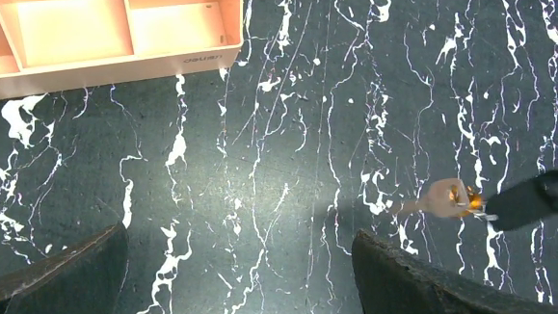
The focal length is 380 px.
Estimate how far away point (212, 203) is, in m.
0.322
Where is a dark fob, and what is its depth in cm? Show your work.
Pixel: (531, 200)
Edges: (518, 184), (533, 221)
Apparent size = sqrt((533 - 518)**2 + (221 - 184)**2) = 40 px
Real size ~ 2.2 cm
Distance from the camera = focal length * real size / apparent size = 380 * 2.2 / 40 = 20.9 cm
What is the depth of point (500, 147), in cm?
38.8
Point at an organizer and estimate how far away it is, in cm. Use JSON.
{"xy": [34, 24], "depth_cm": 28.1}
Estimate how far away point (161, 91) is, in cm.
32.1
